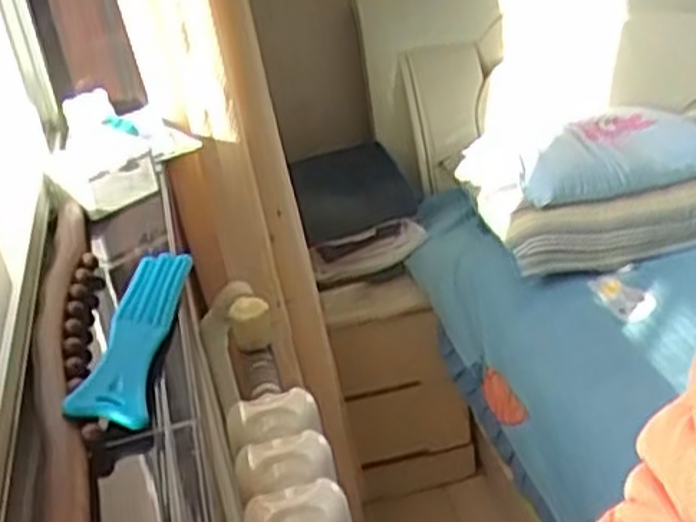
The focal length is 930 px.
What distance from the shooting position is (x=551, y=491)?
142.7 cm

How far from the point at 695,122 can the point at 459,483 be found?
0.941 metres

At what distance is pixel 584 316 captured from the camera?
1.632m

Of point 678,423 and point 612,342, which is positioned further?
point 612,342

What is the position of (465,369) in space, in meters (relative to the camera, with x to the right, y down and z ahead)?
(0.209, 0.193, 1.649)

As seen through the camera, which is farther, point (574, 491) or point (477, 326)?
point (477, 326)

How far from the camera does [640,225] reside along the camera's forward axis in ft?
5.624

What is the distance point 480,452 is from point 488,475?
0.244ft

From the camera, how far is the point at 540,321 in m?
1.635

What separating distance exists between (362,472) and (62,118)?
3.436 feet

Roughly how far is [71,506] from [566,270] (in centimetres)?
121.3

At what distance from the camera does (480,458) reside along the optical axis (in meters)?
2.105

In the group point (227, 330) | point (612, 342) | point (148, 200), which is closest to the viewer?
point (148, 200)

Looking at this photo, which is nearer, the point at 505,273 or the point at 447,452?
the point at 505,273

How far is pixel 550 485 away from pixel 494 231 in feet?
1.806

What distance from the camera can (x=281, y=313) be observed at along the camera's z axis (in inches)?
58.20

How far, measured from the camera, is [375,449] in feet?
6.550

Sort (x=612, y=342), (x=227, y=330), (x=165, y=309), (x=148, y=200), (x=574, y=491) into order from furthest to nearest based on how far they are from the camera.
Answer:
1. (x=612, y=342)
2. (x=574, y=491)
3. (x=227, y=330)
4. (x=148, y=200)
5. (x=165, y=309)

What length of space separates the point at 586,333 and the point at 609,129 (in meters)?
0.456

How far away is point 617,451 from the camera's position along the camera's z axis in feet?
4.775

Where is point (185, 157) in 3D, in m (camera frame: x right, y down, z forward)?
(-0.207, -0.133, 1.197)

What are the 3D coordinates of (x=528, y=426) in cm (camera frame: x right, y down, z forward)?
(29.5, 27.1, 151.1)

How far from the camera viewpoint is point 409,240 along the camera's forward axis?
1803 mm
